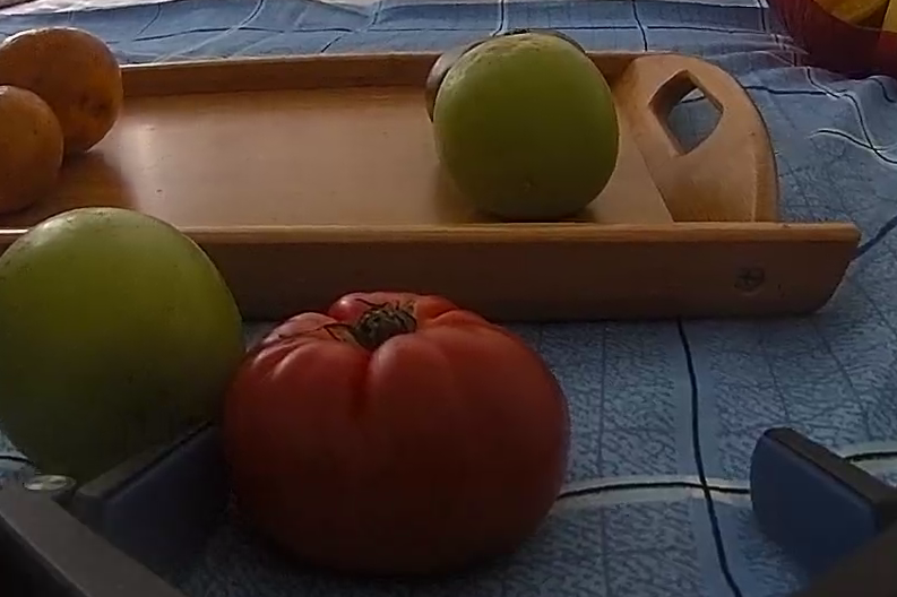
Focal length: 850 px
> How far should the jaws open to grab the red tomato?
59 millimetres.
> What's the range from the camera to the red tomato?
128 millimetres.
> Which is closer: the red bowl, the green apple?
The green apple.
